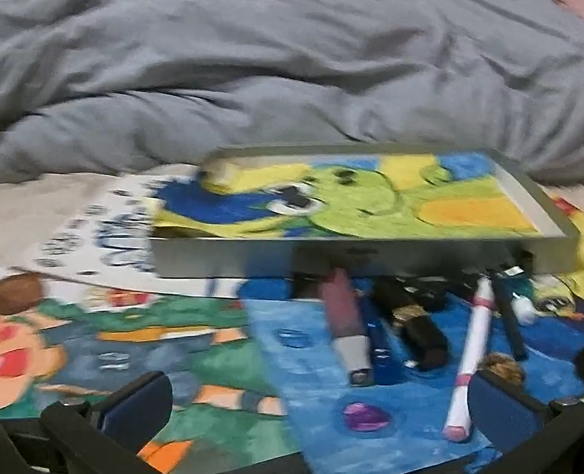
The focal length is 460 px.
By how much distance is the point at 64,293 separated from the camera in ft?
1.13

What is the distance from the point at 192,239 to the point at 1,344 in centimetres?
16.7

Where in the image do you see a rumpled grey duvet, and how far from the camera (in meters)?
[314,54], 0.581 meters

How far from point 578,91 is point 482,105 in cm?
13.7

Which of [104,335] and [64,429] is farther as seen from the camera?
[104,335]

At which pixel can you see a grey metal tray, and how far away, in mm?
[365, 257], 339 mm

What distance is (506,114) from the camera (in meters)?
0.55

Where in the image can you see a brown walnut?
(501,366)

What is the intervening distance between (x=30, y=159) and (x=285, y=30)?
426 millimetres

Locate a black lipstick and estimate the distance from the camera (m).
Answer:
(417,332), 0.262 m

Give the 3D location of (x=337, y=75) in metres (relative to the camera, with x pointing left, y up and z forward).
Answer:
(-0.059, 0.215, 0.588)

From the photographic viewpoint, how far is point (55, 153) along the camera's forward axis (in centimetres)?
62.0

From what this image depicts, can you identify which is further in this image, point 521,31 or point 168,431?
point 521,31

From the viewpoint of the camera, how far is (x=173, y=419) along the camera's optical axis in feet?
0.74

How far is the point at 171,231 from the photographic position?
35.4 centimetres

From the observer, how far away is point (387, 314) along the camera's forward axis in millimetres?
290

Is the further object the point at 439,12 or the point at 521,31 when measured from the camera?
the point at 439,12

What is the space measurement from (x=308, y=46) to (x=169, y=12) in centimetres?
21.4

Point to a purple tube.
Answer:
[346, 325]

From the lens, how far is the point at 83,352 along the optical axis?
277mm

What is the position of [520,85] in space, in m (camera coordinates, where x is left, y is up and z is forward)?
(-0.318, 0.219, 0.572)

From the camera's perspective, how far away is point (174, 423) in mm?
224
